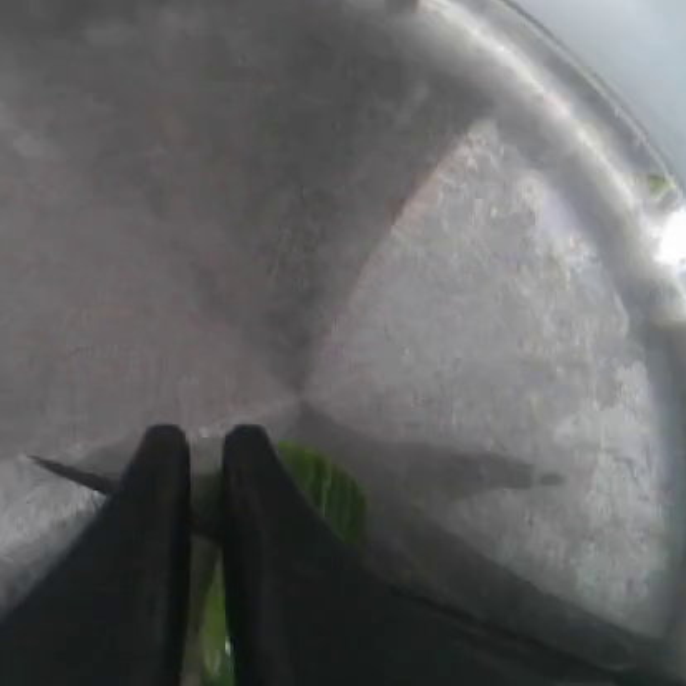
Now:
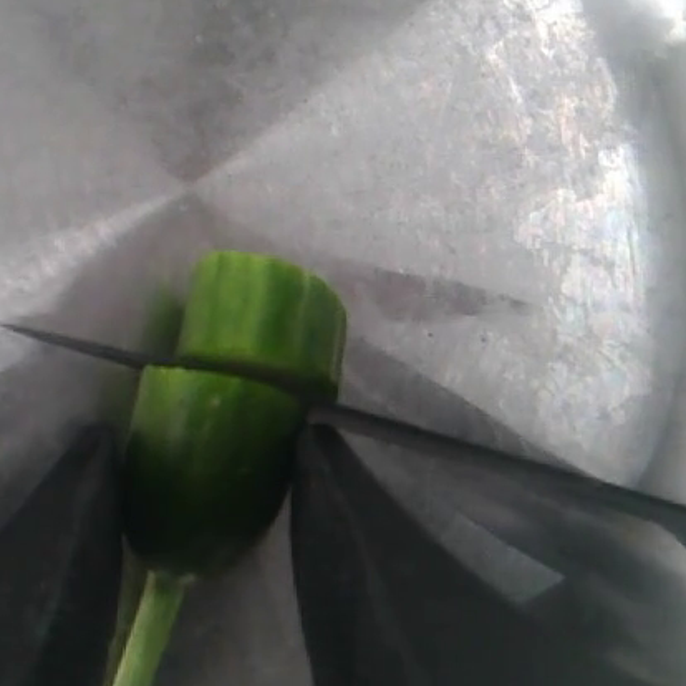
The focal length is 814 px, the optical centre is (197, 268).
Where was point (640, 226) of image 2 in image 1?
[652, 431]
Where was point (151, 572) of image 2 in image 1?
moved
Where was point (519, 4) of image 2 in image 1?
[548, 251]
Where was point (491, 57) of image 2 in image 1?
[526, 293]
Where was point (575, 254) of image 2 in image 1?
[601, 452]
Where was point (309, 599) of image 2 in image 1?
on the gripper
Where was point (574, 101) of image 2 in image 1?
[594, 328]
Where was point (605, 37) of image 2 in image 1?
[619, 279]
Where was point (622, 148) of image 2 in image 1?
[634, 365]
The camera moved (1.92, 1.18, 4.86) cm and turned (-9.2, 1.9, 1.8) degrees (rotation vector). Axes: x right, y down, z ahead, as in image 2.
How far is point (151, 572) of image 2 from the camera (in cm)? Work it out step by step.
Match in image 1: it moved, so can't triangulate
Depth ≈ 10.8 cm
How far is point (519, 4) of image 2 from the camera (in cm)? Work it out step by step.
Match in image 1: (548, 251)
Lens distortion: small
Without the rotation = (548, 251) rotated by (9.2, -1.9, -1.8) degrees = (519, 109)
Shift in y = 109 - 4 = 105 px
Pixels from centre = 109 - 268 = -159 px
Depth = (focal length * move down - pixels from centre * move ahead) / shift = (814 * 1.18 - (-159) * 4.86) / 105 = (960.52 - (-772.74)) / 105 = 1733.26 / 105 = 16.5 cm
